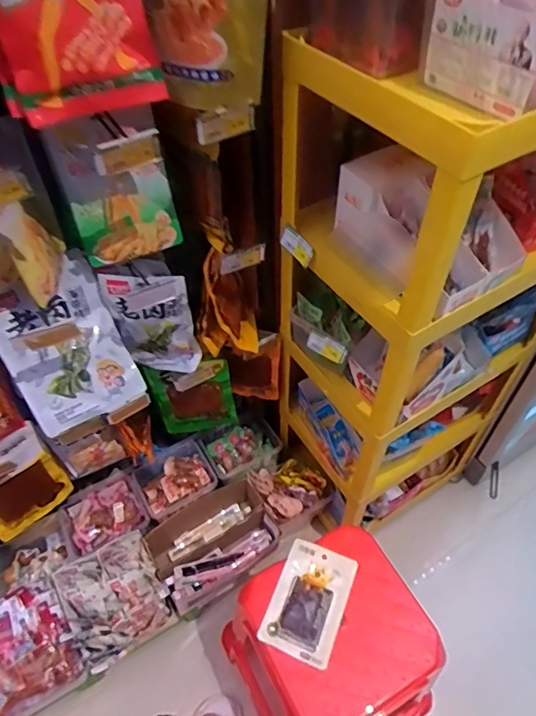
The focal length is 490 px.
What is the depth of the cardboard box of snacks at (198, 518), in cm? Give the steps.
Opposite edges: (150, 556), (259, 496)
Actual size parallel to the image plane: about 33.1 cm
Apparent size = sqrt((259 - 150)^2 + (556 - 496)^2) = 124 px
Distance from the camera = focal length * actual size / apparent size = 490 * 33.1 / 124 = 130.8 cm
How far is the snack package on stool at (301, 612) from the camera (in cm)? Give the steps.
Opposite edges: (331, 551), (289, 656)
Actual size parallel to the image plane: about 21.0 cm
Apparent size = sqrt((331 - 289)^2 + (656 - 551)^2) = 113 px
Distance from the camera = focal length * actual size / apparent size = 490 * 21.0 / 113 = 91.1 cm
